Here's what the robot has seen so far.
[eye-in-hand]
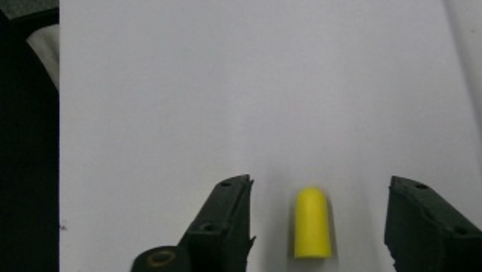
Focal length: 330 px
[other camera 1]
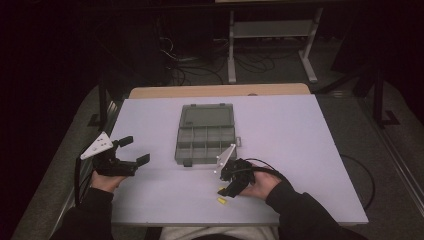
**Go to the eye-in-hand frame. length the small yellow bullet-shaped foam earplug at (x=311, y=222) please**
around 2.4 centimeters

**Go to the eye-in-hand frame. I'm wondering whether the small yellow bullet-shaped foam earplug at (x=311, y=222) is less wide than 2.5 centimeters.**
yes

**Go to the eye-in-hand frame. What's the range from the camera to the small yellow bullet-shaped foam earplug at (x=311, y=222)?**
around 11.4 centimeters

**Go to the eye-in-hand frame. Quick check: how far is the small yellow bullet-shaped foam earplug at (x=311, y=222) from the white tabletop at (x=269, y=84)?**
around 5.9 centimeters

